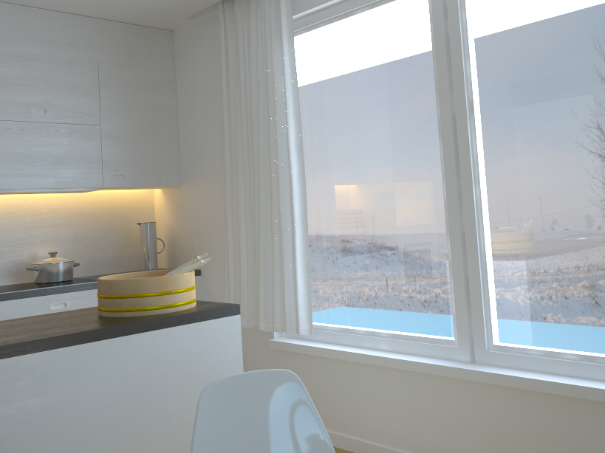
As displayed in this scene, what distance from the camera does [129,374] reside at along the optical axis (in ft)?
7.48

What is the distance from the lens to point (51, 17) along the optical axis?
4.13m

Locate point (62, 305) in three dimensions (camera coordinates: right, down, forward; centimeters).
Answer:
(-143, 47, 397)

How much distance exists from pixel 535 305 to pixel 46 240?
3195 millimetres

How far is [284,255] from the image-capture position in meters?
3.79

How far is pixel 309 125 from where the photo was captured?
12.7 feet

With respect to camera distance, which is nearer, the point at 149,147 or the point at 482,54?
the point at 482,54

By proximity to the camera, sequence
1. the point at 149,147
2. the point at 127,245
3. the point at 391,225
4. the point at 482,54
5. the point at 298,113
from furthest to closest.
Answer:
the point at 127,245 → the point at 149,147 → the point at 298,113 → the point at 391,225 → the point at 482,54

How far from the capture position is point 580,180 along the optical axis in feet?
8.84

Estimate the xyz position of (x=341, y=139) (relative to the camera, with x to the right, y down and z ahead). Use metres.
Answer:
(0.22, -0.49, 3.68)

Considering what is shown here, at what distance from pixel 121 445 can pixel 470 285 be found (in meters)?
1.68

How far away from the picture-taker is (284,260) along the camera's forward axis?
379 cm

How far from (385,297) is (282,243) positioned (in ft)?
2.24

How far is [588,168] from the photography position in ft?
8.76

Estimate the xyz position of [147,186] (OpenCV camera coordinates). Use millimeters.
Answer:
(-1084, -283, 4576)

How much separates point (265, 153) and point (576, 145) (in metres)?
1.83

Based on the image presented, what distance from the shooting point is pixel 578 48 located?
2655mm

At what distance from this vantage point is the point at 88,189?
14.1ft

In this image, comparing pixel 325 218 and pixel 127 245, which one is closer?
pixel 325 218

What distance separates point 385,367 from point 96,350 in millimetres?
1676

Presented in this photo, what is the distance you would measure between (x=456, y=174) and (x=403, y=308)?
2.54 feet

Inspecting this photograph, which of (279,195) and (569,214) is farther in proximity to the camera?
(279,195)

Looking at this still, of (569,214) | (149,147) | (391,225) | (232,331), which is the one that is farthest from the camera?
(149,147)
